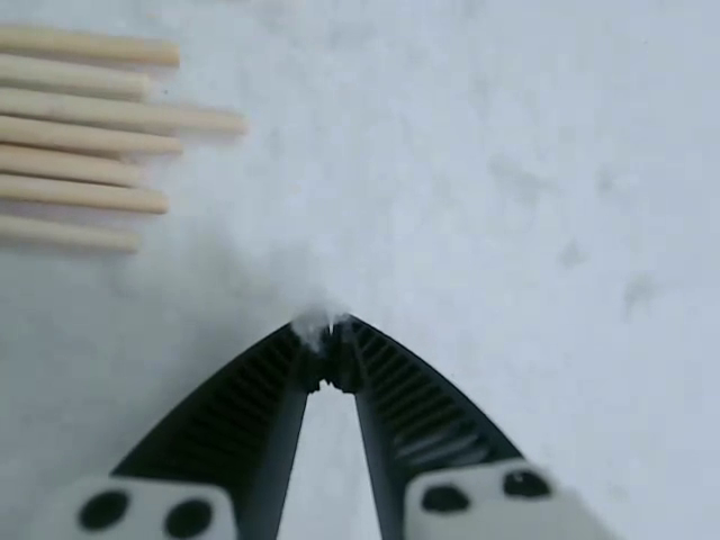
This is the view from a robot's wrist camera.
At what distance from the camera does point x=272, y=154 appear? Around 13.5 centimeters.
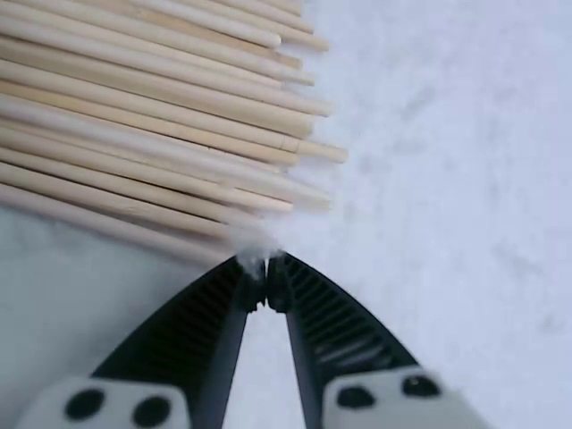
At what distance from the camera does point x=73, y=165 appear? Around 13.9 centimeters.
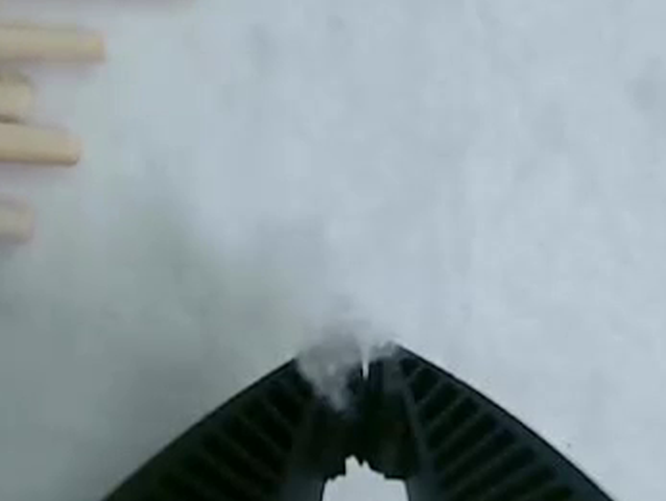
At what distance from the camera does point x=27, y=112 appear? Around 12.9 centimeters.
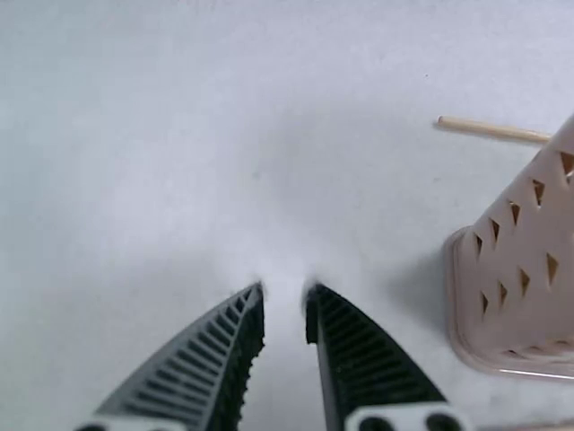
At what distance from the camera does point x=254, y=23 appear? Around 26.0 centimeters.
